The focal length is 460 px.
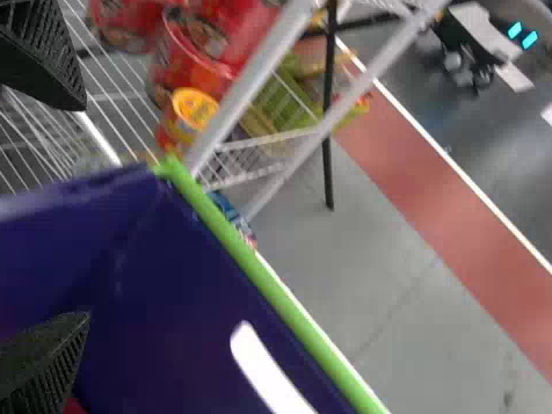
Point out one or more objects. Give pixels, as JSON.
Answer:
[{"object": "crate", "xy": [178, 340]}]

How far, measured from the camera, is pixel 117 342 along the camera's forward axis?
41.9cm

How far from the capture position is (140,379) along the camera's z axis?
0.415 metres

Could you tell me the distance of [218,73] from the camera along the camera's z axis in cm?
57.3

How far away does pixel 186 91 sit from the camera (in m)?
0.574

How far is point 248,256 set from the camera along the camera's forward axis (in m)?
0.333

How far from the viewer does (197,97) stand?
582mm

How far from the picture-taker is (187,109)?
56.4 cm

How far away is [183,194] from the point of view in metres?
0.348
